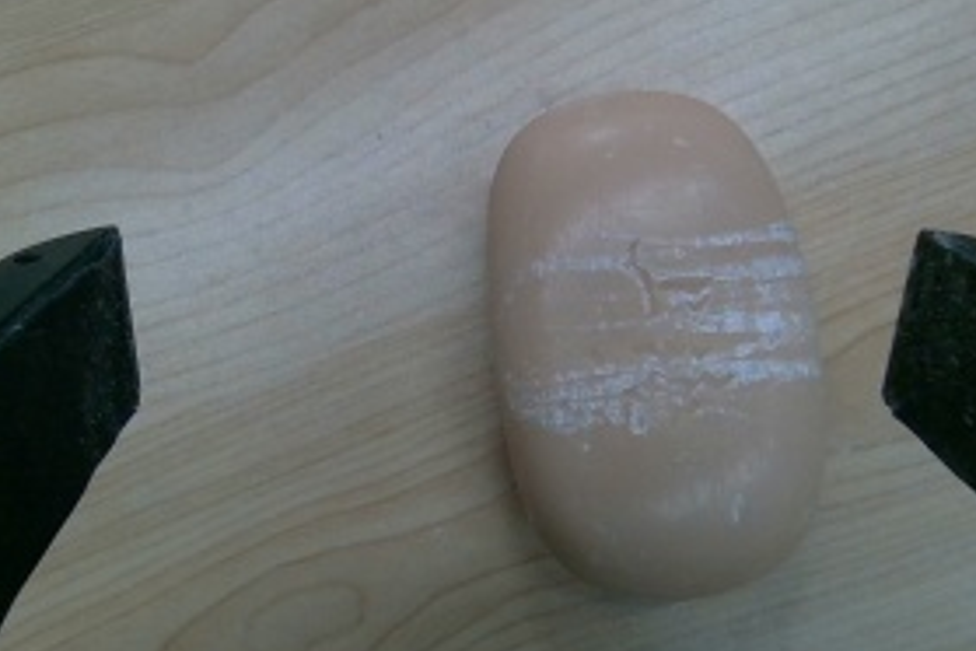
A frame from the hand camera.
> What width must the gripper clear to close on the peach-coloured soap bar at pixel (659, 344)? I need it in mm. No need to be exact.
55
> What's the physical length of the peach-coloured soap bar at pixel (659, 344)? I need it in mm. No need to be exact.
90
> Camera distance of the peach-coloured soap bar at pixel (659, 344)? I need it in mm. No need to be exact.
129
